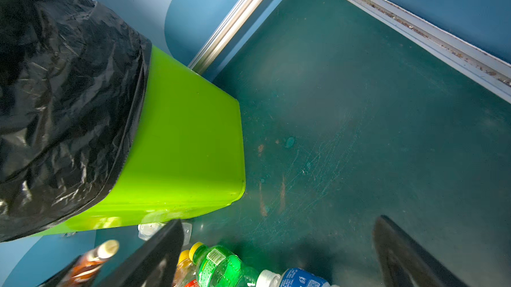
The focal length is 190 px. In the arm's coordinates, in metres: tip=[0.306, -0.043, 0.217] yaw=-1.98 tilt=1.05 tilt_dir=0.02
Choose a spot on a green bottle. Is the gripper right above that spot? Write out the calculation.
Green bottle: at (227, 280)
Where the gripper would land: (366, 218)
Gap right in the image: about -0.195 m
Gap up in the image: about -0.076 m
Image right, in the arm's axes = (cos(yaw), sin(yaw)) = (cos(-1.98), sin(-1.98)) = (-0.398, -0.917)
Image up, in the arm's axes = (-sin(yaw), cos(yaw)) = (0.917, -0.398)
Move = gap right * image right + gap up * image up = -0.195 * (-0.398, -0.917) + (-0.076) * (0.917, -0.398) = (0.008, 0.209) m
Goal = tip + move = (0.306, -0.043) + (0.008, 0.209) = (0.314, 0.166) m
Length of the move = sqrt(0.008^2 + 0.209^2) = 0.209 m
Lined up (within 0.02 m)? 0.209 >= 0.02, so no
